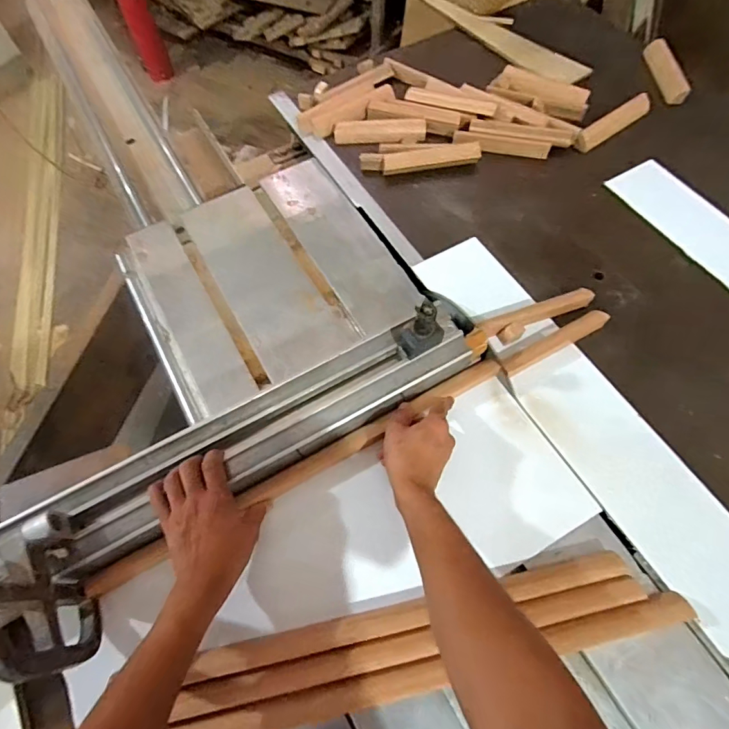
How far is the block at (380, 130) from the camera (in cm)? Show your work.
Edges: (333, 134), (426, 129)
Actual size ≈ 16.9 cm
Size in the image = √((426 - 333)² + (134 - 129)²) = 93 px
Focal length ≈ 440 px
Depth = focal length × actual size / size in the image = 440 × 16.9 / 93 = 80.0 cm
